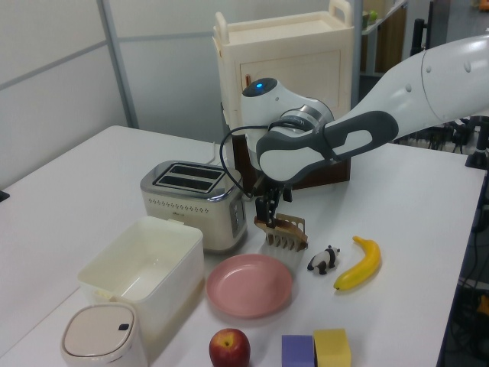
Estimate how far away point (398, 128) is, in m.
0.690
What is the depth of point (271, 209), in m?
1.029
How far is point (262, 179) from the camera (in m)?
0.989
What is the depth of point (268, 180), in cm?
98.1
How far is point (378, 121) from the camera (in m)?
0.683
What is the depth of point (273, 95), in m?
0.847
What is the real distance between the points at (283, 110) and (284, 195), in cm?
30.5
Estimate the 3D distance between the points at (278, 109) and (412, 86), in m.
0.266
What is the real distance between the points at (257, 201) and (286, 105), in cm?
23.7
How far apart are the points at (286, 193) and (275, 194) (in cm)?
9.0
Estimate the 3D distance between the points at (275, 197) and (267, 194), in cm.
2.4
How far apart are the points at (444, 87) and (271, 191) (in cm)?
45.4
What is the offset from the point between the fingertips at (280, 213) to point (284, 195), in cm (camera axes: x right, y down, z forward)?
1.2, -4.3, 1.7
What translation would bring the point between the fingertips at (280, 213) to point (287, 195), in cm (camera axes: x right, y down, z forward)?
1.9, -4.3, 1.2
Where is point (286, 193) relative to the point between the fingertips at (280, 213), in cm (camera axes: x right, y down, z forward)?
1.7, -4.8, 0.7
